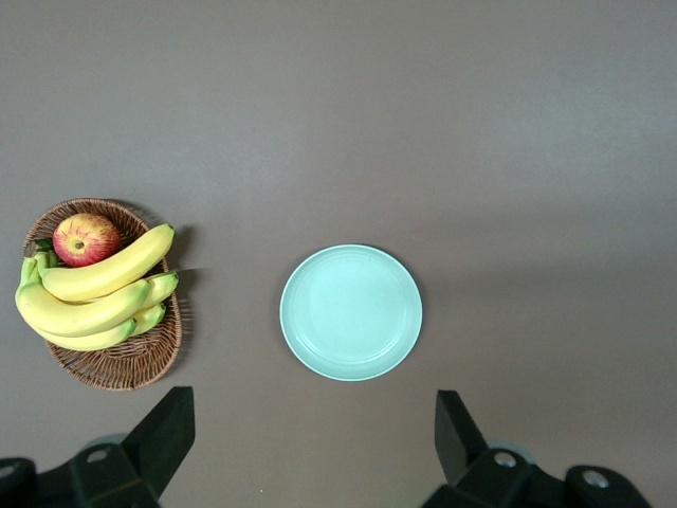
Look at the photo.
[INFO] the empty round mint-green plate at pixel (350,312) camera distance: 594 millimetres
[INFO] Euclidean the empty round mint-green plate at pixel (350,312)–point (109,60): 476 millimetres
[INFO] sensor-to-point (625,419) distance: 613 millimetres
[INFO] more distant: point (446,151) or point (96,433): point (96,433)
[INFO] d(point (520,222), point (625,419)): 345 millimetres
